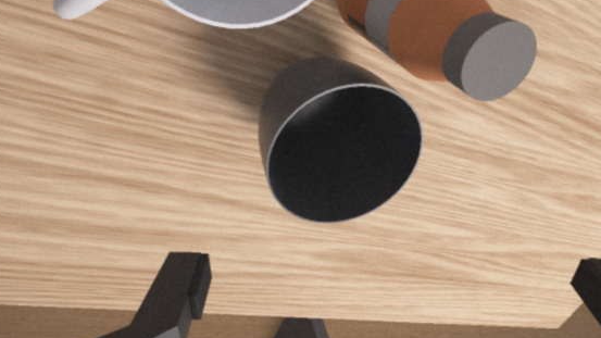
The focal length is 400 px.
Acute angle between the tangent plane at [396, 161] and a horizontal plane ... 88°
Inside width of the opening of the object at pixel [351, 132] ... 0.083 metres
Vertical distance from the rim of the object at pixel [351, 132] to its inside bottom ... 0.071 metres
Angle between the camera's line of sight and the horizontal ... 52°
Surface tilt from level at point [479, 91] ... 0°
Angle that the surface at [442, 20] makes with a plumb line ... 20°
